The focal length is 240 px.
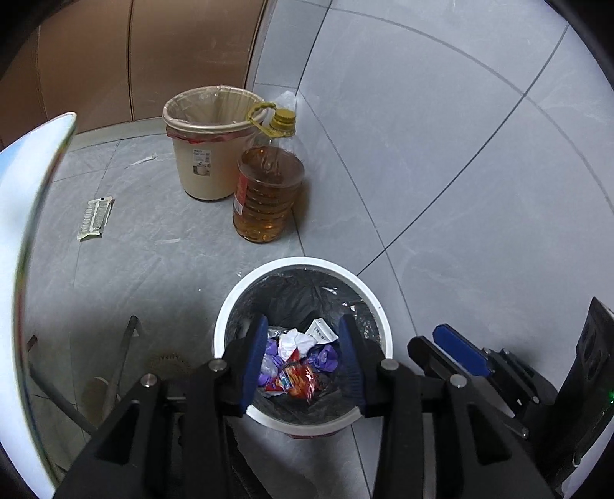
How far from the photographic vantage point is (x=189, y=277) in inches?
21.18

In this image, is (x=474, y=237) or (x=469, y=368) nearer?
(x=469, y=368)

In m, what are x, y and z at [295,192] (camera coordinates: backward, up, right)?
(-0.531, 0.152, -0.020)

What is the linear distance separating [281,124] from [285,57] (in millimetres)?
344

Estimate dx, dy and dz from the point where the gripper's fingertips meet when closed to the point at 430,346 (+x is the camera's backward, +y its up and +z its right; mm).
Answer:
(2, -22, 81)

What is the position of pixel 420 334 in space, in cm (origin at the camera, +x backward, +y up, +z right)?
(-28.7, -10.5, 16.2)

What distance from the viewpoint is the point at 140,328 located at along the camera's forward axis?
43.5cm

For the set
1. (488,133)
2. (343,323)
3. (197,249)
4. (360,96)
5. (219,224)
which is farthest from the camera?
(219,224)

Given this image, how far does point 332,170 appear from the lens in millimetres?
480

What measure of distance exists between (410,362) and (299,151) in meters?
0.582

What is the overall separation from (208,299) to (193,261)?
4.30 inches

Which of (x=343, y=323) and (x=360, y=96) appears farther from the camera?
(x=360, y=96)

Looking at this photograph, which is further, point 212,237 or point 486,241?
point 212,237

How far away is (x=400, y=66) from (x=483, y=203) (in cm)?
24.0

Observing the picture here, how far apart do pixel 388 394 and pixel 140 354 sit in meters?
0.548

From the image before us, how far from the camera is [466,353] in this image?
0.433 ft

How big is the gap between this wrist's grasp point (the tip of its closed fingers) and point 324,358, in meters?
0.319

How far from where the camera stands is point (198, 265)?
0.559 metres

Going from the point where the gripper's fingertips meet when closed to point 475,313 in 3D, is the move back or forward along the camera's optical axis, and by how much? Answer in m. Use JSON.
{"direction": "forward", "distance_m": 0.075}

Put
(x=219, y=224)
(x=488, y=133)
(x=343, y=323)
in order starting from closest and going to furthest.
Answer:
(x=343, y=323) < (x=488, y=133) < (x=219, y=224)

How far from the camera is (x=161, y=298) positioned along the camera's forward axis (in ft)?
1.602

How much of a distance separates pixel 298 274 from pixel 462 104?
1.064 ft

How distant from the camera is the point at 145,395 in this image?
55 millimetres

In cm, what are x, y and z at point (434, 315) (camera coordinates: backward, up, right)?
(-26.5, -7.4, 16.8)

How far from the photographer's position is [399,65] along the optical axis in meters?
0.245

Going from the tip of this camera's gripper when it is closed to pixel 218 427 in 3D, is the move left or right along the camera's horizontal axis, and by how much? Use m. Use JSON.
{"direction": "left", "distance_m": 0.024}

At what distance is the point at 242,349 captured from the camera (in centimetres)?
9.2
